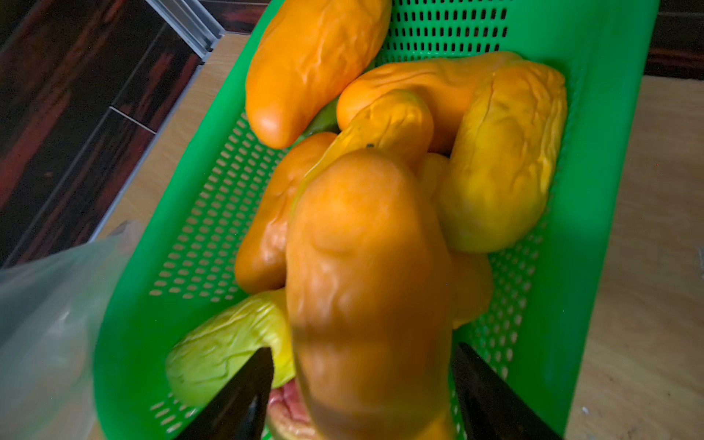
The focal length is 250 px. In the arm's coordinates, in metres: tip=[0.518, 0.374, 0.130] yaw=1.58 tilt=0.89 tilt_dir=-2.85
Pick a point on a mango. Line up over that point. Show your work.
Mango: pixel (365, 285)
Going straight down, the gripper lands at: (358, 358)
Gap right in the image ≈ 0.009 m
Gap up in the image ≈ 0.023 m
Image right, in the arm's axes = (cos(yaw), sin(yaw)) = (cos(1.58), sin(1.58)) = (-0.009, 1.000)
Image up, in the arm's axes = (-sin(yaw), cos(yaw)) = (-1.000, -0.009)
Move = gap right × image right + gap up × image up = 0.009 × (-0.009, 1.000) + 0.023 × (-1.000, -0.009) = (-0.023, 0.009) m
Target = tip + move = (0.518, 0.374) + (-0.023, 0.009) = (0.495, 0.383) m
Length of the move = √((-0.023)² + 0.009²) = 0.025 m
Lined up before the move (within 0.02 m)? 0.025 ≥ 0.02, so no
